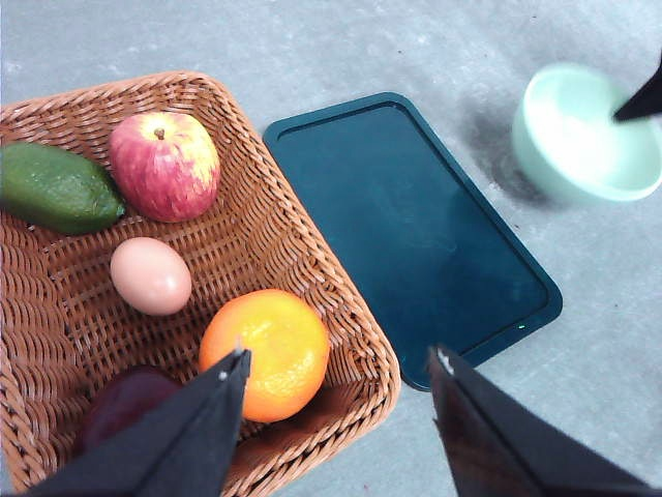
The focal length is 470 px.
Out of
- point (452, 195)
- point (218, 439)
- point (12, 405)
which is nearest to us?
point (218, 439)

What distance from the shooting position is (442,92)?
1.690ft

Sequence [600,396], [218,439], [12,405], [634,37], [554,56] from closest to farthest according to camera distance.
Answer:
[218,439], [12,405], [600,396], [554,56], [634,37]

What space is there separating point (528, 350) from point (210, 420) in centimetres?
33.6

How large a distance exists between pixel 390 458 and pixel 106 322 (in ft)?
0.687

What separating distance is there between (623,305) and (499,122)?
0.728 feet

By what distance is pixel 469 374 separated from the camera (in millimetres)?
109

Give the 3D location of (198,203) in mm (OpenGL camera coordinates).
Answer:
(-103, 31, -330)

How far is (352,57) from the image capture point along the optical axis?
51.4 cm

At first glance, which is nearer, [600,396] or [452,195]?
[600,396]

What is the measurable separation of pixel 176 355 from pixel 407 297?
6.94 inches

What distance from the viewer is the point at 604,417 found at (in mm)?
362

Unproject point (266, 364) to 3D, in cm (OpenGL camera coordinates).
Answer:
(-4.3, -6.5, -25.9)

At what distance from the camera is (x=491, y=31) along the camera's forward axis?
59.3cm

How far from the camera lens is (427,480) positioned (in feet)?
1.031

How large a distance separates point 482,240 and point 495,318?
0.240 feet

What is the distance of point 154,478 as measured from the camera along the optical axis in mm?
74

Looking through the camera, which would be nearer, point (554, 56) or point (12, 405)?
point (12, 405)

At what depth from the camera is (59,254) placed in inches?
13.00

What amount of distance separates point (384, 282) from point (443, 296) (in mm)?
50

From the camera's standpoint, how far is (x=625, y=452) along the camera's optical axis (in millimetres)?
351

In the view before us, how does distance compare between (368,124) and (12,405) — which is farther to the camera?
(368,124)

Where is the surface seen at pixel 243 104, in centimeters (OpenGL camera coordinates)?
(-9.6, 13.7, -44.8)
